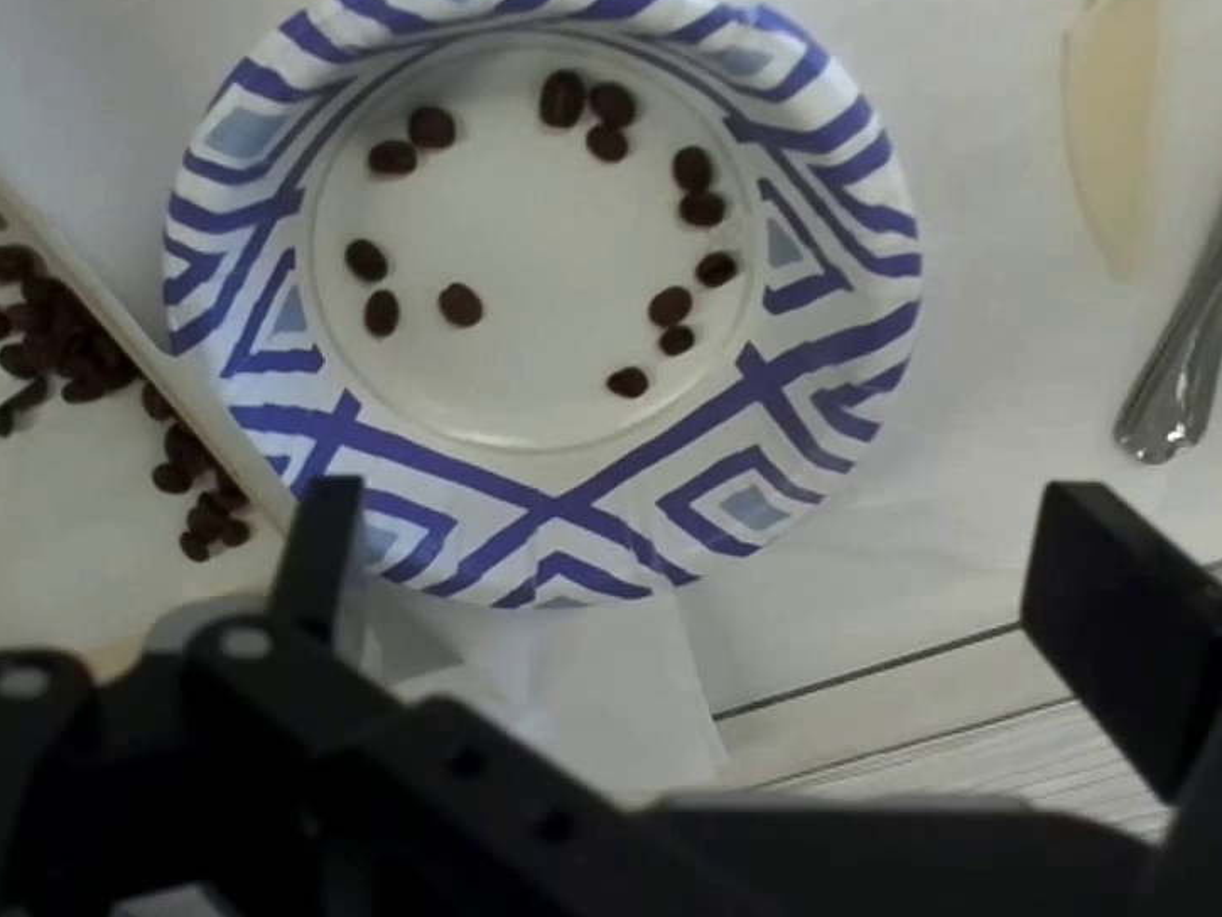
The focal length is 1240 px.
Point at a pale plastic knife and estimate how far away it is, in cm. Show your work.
Pixel: (1118, 107)
Edge pixels: (1068, 27), (1162, 32)
Span in the image = √((1162 − 1068)² + (32 − 27)²) = 94 px
Actual span ≈ 1.8 cm
Distance from the camera = focal length × actual span / span in the image = 1240 × 1.8 / 94 = 23.7 cm
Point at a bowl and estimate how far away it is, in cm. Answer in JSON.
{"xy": [537, 244], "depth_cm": 27.5}
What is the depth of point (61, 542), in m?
0.33
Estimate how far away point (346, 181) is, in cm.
26.9
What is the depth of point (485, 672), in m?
0.34
